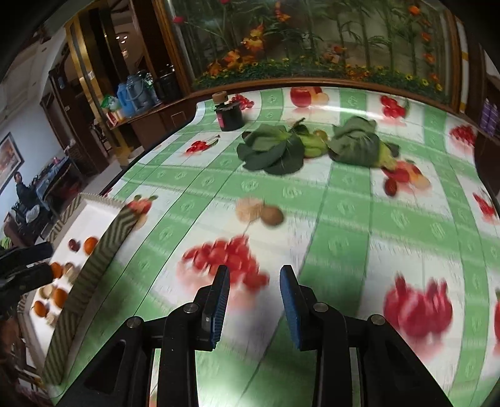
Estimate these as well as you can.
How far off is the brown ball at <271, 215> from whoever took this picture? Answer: Around 19.3 centimetres.
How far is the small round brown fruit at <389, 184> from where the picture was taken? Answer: Its depth is about 19.2 centimetres.
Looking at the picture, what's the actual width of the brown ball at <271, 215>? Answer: 2.4 centimetres or so.
